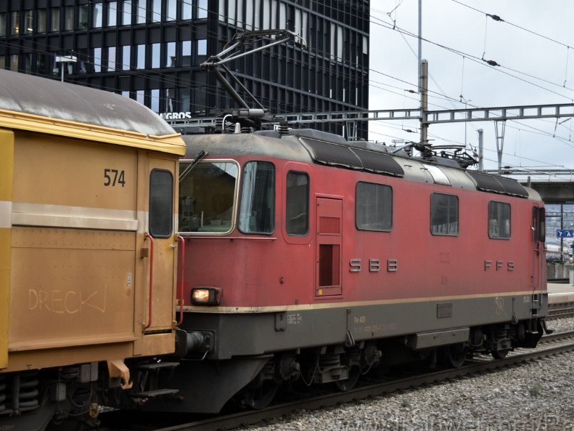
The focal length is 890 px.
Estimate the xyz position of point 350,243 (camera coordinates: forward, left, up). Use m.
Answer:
(12.39, -0.88, -0.39)

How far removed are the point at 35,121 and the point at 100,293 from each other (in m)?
1.72

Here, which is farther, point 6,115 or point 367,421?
point 367,421

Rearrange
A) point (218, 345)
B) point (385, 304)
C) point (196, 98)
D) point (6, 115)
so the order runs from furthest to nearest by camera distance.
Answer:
point (196, 98) > point (385, 304) > point (218, 345) > point (6, 115)

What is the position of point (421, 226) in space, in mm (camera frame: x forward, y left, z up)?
(14334, -2169, -175)

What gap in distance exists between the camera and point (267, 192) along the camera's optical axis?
10.9m

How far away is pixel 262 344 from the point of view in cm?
1061

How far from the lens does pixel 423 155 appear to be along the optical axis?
16.0 m

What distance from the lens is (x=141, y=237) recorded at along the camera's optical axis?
8862 mm

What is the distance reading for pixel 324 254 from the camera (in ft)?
38.9

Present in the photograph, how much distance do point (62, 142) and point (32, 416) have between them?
244cm

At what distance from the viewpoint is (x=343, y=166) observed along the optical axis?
40.4 feet

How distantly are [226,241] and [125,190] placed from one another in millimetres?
2224

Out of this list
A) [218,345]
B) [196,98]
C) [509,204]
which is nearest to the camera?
[218,345]

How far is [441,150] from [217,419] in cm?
890

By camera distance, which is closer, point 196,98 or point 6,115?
point 6,115

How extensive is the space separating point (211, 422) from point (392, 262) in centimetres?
437

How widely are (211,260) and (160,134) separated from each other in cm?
203

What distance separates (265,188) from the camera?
1093 centimetres

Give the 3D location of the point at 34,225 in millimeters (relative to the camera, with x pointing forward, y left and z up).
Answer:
(7697, 2184, -88)

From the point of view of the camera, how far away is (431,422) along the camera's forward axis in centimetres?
1143

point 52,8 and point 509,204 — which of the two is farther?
point 52,8

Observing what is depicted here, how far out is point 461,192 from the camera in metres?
15.7
